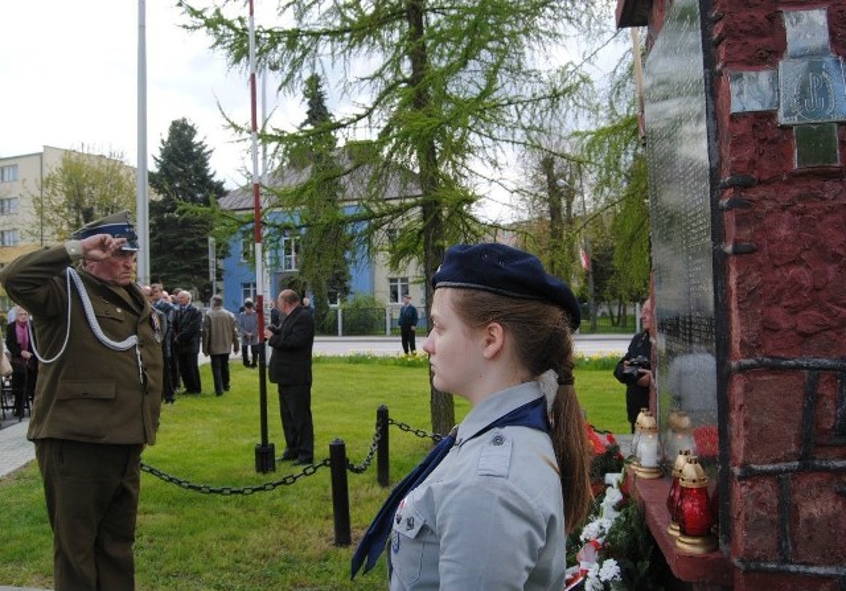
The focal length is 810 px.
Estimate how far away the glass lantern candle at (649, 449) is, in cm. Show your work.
Opposite edges: (648, 410), (648, 478)
Real size ≈ 34.5 cm
Size in the image = 478 - 410 = 68 px
Depth = focal length · real size / size in the image = 810 · 34.5 / 68 = 411.0 cm
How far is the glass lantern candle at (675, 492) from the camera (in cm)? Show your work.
Opposite edges: (681, 449), (670, 534)
Real size ≈ 31.2 cm
Size in the image = √((681 - 670)² + (534 - 449)²) = 86 px
Depth = focal length · real size / size in the image = 810 · 31.2 / 86 = 293.9 cm
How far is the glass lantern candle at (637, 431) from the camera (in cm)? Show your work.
Opposite edges: (649, 410), (632, 455)
Real size ≈ 25.9 cm
Size in the image = √((649 - 632)² + (455 - 410)²) = 48 px
Depth = focal length · real size / size in the image = 810 · 25.9 / 48 = 437.1 cm
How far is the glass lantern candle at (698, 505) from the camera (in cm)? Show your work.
Opposite edges: (695, 456), (694, 553)
Real size ≈ 34.0 cm
Size in the image = √((695 - 694)² + (553 - 456)²) = 97 px
Depth = focal length · real size / size in the image = 810 · 34.0 / 97 = 283.9 cm
